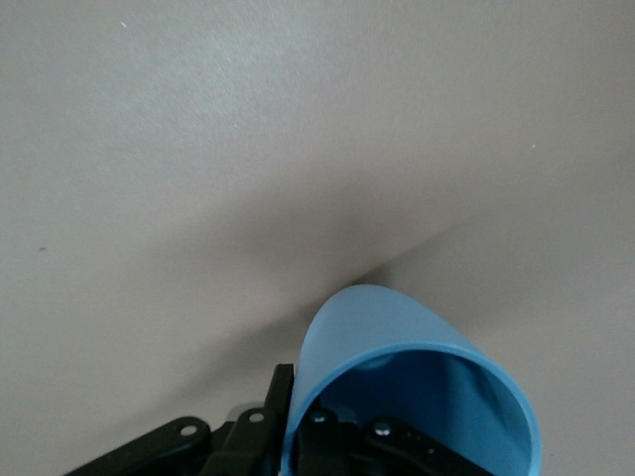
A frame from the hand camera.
what is distance between pixel x=188, y=342 and pixel x=401, y=268
Use centimetres. Just the number.
12.7
What is the true 3D distance from pixel x=378, y=111 to pixel x=94, y=152? Use centimetres. Just the number.
14.3
What depth does the camera see pixel x=401, y=268 at? Use centimetres. Just the number.
21.8
Range to pixel x=91, y=151? Use centimetres. Just the number.
18.8
What is the depth value of pixel x=188, y=342? Use centimetres. Just the number.
21.6
Based on this photo, what's the distance between pixel x=91, y=151 and pixel x=329, y=189? Use centimetres. Just the number.
12.0
